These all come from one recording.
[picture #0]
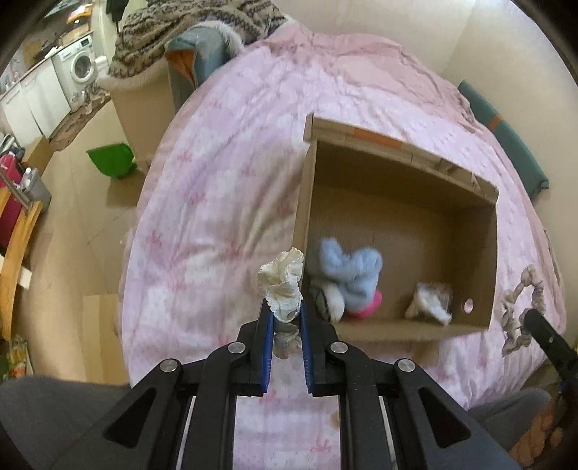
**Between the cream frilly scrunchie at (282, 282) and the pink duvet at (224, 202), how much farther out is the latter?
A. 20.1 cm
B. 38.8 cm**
A

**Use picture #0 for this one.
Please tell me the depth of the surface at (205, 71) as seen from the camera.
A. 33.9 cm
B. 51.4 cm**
A

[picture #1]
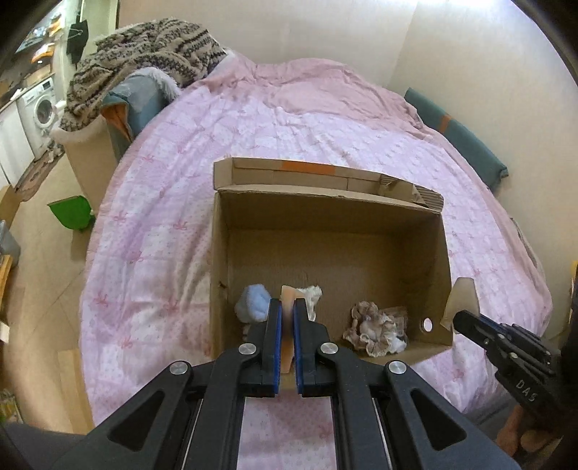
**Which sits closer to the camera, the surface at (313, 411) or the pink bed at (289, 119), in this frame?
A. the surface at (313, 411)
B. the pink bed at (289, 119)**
A

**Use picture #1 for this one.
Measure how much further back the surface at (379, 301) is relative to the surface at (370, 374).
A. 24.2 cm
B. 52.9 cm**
A

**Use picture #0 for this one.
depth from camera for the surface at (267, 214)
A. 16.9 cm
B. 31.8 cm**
B

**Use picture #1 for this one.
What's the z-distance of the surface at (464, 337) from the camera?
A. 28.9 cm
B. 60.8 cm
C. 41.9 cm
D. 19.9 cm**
A

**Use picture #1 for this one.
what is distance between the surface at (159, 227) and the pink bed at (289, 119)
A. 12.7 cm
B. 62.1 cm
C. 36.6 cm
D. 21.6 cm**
B

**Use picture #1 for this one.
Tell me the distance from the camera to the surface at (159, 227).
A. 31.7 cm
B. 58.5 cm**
A

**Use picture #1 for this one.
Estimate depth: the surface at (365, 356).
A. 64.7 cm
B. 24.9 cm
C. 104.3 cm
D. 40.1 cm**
B

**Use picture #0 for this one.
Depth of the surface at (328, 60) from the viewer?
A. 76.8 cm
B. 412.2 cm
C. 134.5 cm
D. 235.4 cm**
A

